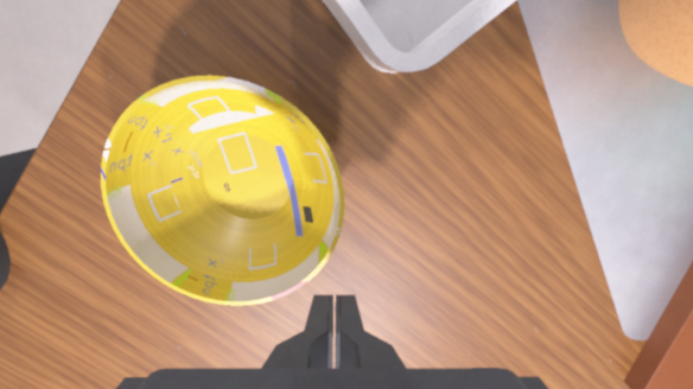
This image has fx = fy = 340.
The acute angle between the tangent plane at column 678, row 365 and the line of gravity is 90°.
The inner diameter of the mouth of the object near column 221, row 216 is 10.9 cm.
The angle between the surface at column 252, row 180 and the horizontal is 0°.
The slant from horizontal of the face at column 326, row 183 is 57°.
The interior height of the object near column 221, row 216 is 4.1 cm.
